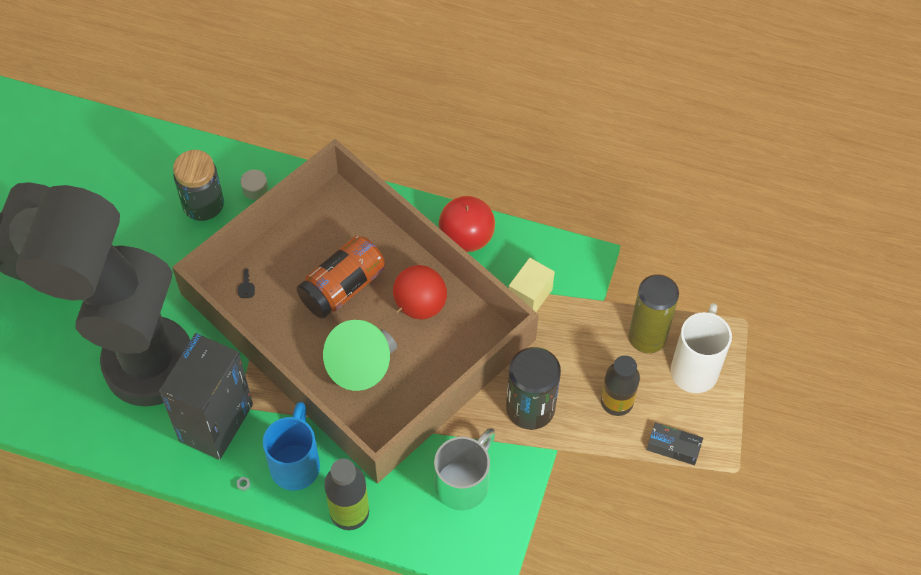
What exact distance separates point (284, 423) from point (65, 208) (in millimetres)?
398

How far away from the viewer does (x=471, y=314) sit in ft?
6.928

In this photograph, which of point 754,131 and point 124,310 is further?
point 754,131

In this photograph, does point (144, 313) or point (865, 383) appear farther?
point (865, 383)

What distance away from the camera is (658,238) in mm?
3219

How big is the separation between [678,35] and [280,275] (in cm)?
163.8

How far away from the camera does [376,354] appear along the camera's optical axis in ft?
6.593

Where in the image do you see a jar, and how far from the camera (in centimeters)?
[341,277], 207.1 centimeters

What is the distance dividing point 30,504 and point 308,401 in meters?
1.161

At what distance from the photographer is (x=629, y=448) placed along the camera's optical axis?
6.623ft

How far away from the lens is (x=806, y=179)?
3.295m

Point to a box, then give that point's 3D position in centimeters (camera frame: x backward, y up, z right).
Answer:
[206, 396], at (-187.6, -13.4, -31.2)

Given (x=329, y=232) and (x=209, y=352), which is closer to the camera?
(x=209, y=352)

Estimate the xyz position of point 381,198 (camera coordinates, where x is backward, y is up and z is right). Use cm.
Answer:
(-215.8, 12.7, -11.2)

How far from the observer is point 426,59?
3445mm

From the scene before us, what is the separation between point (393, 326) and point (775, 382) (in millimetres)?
1208

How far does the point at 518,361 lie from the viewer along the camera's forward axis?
194.5 cm

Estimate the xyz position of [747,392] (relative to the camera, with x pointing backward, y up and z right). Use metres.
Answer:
(-3.047, -0.209, 0.575)

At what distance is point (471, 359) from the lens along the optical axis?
2078 mm
